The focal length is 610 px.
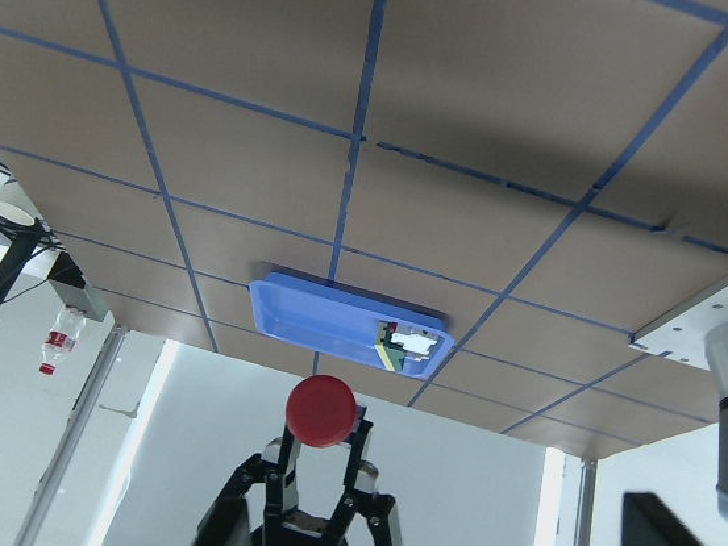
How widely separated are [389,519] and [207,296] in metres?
0.822

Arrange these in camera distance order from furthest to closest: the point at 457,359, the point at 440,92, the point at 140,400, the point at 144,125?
the point at 140,400, the point at 457,359, the point at 144,125, the point at 440,92

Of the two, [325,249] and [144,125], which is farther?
[325,249]

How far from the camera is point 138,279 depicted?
1.154 m

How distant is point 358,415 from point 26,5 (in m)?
0.486

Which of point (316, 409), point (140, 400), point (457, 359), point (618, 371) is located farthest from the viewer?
point (140, 400)

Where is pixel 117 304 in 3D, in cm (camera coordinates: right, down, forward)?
(-52.3, 6.8, 132.2)

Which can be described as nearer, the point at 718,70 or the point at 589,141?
the point at 718,70

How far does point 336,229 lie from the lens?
79.4cm

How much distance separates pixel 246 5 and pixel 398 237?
1.131 ft

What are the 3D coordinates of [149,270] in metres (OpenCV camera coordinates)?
(-0.378, -0.004, 1.097)

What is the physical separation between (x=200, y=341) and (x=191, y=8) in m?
1.003

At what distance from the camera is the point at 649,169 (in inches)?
21.51

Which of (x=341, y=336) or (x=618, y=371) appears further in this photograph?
(x=341, y=336)

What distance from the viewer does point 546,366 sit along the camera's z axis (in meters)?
1.025

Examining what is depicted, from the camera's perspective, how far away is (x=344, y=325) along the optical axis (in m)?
1.082

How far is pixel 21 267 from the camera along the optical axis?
1219 millimetres

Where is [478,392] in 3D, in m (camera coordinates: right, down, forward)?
(0.234, 0.245, 1.239)

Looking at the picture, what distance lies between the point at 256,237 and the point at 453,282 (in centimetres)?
28.5

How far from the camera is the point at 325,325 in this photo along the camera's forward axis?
110.6cm

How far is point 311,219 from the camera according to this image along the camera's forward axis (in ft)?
2.579

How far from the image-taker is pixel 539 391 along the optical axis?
114.1cm

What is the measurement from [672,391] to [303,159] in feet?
2.385
